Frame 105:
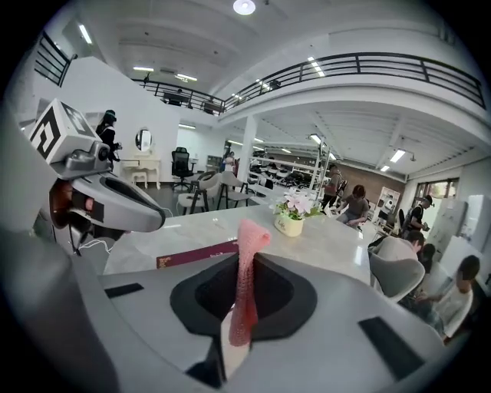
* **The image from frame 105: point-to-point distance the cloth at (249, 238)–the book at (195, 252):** 22 cm.
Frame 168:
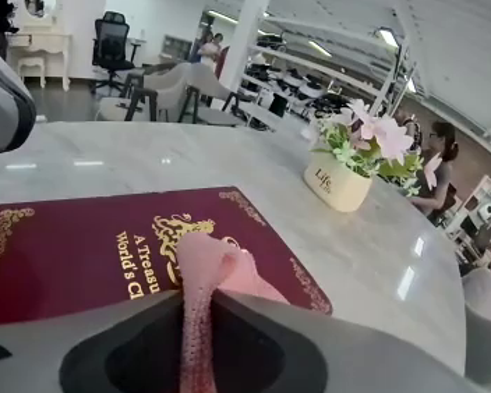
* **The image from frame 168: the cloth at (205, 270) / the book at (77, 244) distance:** 9 cm.
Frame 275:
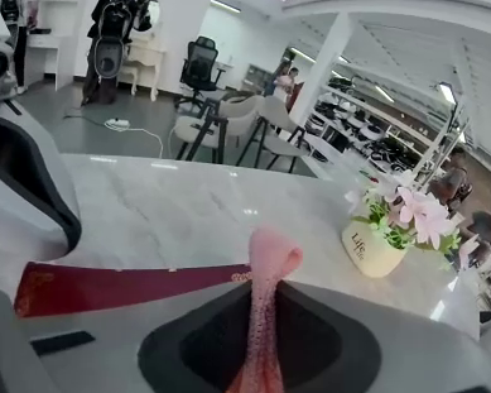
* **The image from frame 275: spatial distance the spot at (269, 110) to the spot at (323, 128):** 228 cm.
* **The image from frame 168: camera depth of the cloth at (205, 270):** 10 cm.
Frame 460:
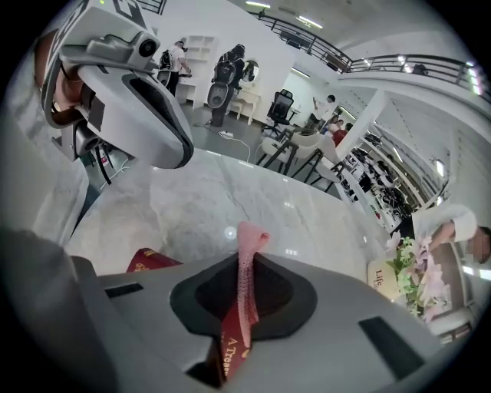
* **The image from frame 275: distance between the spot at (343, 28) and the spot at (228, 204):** 342 cm.
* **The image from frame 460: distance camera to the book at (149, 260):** 8 cm.
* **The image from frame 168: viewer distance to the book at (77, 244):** 11 cm.
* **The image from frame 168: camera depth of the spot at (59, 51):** 169 cm.
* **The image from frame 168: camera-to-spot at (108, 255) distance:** 11 cm.
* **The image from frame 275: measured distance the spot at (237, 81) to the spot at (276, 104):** 345 cm.
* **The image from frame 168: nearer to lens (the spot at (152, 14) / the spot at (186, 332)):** The spot at (186, 332).
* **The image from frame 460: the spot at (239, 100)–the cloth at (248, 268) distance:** 342 cm.
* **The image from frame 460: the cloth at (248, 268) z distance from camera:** 9 cm.
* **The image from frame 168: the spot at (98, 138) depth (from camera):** 27 cm.
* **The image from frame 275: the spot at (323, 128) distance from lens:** 332 cm.
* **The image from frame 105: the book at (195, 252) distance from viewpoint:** 25 cm.
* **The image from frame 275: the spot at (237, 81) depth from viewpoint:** 431 cm.
